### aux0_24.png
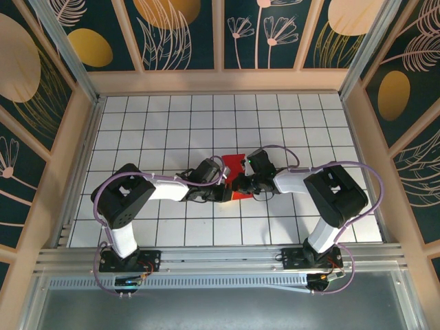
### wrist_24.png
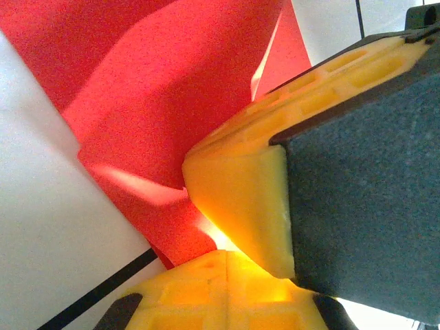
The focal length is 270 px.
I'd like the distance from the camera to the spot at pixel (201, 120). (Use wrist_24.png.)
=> approx. 86 mm
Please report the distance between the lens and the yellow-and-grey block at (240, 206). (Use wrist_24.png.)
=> approx. 61 mm
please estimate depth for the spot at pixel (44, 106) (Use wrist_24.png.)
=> approx. 61 mm
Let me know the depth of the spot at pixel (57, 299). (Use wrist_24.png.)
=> approx. 65 mm
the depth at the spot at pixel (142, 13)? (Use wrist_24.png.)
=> approx. 73 mm
